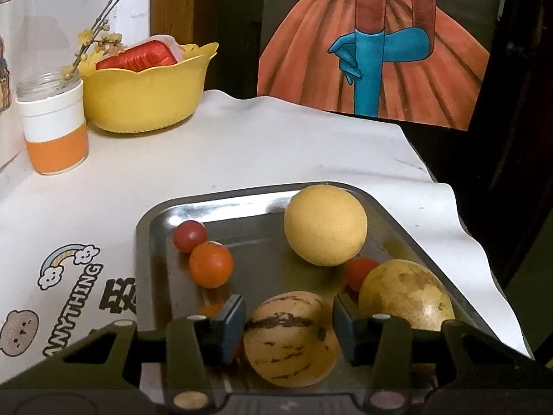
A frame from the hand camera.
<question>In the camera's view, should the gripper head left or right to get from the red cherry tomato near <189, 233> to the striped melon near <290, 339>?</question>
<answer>right</answer>
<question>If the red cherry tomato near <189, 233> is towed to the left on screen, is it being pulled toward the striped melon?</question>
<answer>no</answer>
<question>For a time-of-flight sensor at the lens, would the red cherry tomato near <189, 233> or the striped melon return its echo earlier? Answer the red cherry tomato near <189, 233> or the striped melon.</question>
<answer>the striped melon</answer>
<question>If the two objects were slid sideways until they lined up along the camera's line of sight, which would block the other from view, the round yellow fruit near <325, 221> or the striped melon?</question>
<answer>the striped melon</answer>
